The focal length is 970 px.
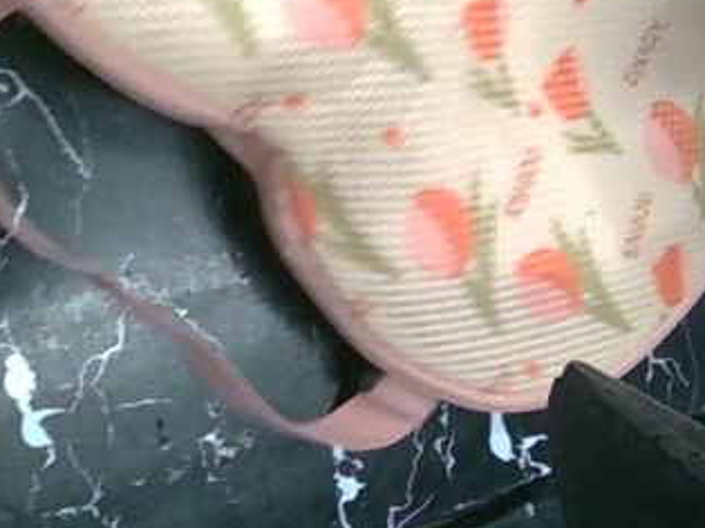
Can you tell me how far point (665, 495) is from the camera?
0.350 ft

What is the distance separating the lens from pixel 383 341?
0.908ft

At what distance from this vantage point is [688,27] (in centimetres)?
31.9

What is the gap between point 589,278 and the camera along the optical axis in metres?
0.311

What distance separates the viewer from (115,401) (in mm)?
284

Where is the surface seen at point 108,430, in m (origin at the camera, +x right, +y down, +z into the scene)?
(-0.073, 0.050, 0.284)

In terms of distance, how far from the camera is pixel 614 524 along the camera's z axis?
4.78 inches

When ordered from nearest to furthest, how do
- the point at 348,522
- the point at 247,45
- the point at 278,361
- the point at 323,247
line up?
the point at 247,45
the point at 323,247
the point at 278,361
the point at 348,522

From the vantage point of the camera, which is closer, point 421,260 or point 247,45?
point 247,45

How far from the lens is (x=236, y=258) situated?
0.298 meters

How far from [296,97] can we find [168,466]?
124mm

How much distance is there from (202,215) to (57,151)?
48 millimetres

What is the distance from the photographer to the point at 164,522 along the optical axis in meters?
0.296

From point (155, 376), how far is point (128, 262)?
3.6 cm

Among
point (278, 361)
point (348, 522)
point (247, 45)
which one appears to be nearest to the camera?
point (247, 45)

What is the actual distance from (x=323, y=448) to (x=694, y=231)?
0.145 metres

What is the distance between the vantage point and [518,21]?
0.277 m

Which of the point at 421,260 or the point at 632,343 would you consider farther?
the point at 632,343

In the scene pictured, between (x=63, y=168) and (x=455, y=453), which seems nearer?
(x=63, y=168)

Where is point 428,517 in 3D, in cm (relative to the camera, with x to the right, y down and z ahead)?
(2.6, 9.0, 34.7)

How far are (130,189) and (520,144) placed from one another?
11.5 cm

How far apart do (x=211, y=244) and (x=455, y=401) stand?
0.088 meters

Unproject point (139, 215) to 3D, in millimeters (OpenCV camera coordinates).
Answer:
(-63, -14, 281)
